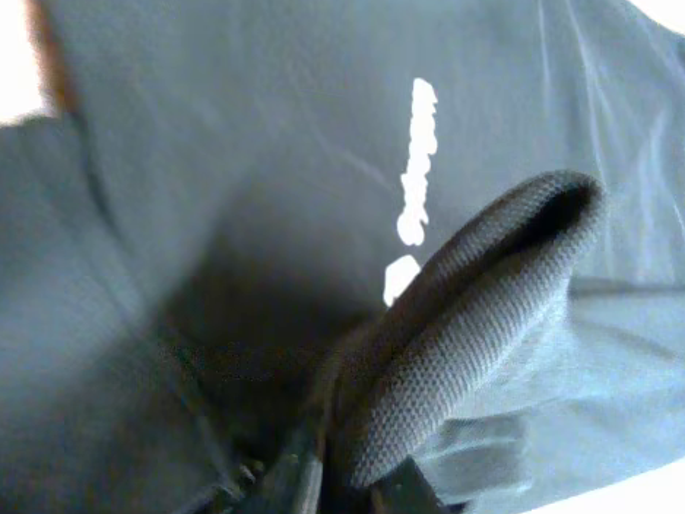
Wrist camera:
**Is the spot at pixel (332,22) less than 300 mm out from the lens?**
yes

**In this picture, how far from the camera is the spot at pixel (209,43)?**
161 mm

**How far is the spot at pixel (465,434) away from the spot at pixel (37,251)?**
206 mm

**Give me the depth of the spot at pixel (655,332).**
340 mm

